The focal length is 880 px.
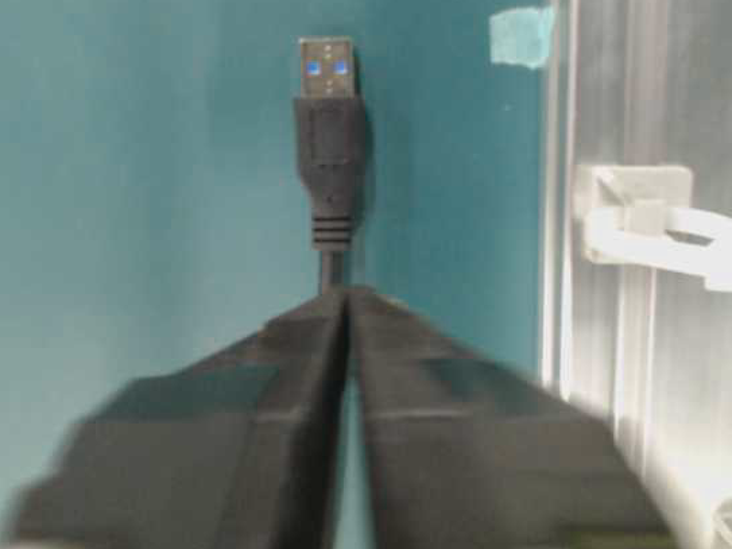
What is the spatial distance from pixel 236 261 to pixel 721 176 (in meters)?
0.111

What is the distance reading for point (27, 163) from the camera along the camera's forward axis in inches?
8.11

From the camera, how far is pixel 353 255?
8.34 inches

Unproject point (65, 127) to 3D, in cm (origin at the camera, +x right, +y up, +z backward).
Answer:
(-7.0, 3.4, -20.4)

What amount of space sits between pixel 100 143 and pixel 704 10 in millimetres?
134

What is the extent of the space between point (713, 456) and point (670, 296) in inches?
1.59

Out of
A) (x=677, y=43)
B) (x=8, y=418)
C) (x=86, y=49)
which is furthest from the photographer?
(x=8, y=418)

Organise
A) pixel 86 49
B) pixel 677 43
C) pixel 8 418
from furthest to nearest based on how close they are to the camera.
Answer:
pixel 8 418, pixel 86 49, pixel 677 43

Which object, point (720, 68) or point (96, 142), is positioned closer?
point (720, 68)

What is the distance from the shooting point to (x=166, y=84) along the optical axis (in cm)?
20.2

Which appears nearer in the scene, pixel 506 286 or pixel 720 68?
pixel 720 68

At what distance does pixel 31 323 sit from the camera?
0.216 m

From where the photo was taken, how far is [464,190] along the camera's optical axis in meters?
0.208

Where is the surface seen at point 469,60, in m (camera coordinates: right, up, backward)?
(0.024, 0.049, -0.200)

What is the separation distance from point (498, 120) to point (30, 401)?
0.443 feet

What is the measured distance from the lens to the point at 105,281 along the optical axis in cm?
21.3

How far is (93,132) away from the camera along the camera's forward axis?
204 millimetres

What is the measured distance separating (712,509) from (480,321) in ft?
0.224

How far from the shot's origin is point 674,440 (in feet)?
0.648

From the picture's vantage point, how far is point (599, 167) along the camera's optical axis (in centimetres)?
17.9

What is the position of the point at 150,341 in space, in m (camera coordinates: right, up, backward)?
(-0.054, -0.017, -0.217)

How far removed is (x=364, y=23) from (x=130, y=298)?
3.40 inches
